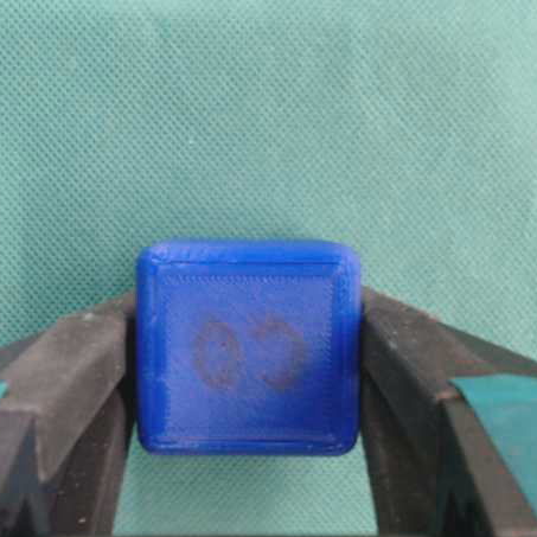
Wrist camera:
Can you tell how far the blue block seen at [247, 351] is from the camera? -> Around 12.7cm
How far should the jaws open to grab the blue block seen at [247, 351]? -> Around 3.8cm
